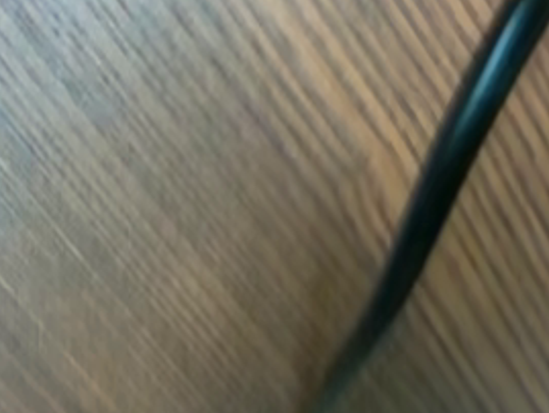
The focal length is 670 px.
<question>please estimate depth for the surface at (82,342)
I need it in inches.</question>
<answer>4.9</answer>
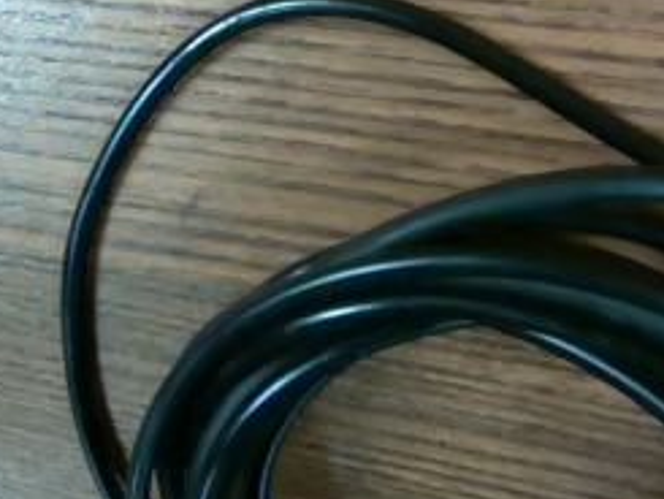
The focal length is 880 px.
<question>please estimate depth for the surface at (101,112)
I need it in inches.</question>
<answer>4.9</answer>
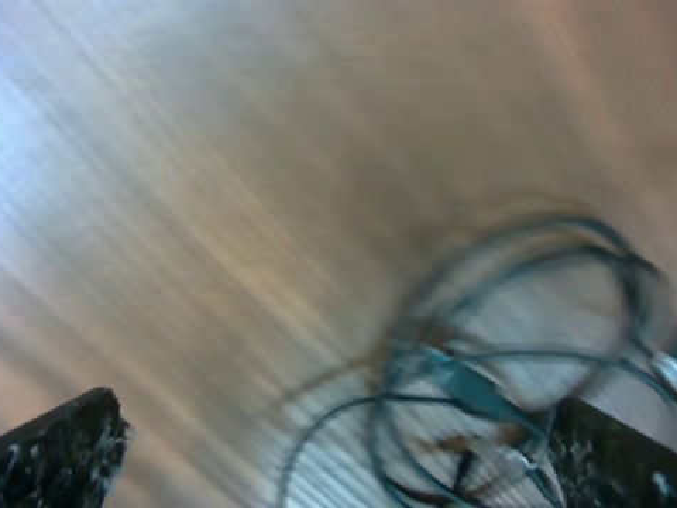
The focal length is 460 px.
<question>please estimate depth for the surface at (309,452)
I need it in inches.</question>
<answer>9.0</answer>
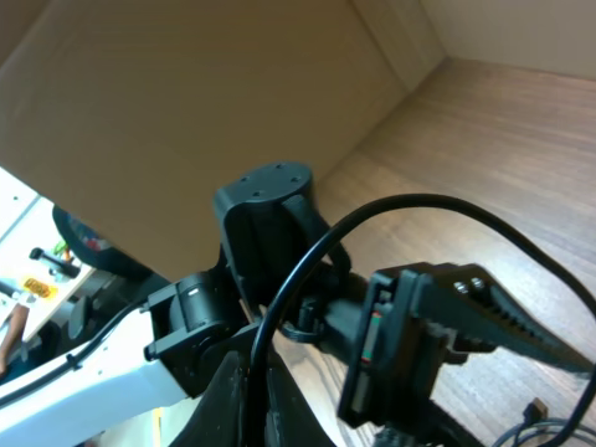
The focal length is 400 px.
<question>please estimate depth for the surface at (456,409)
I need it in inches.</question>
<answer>20.0</answer>
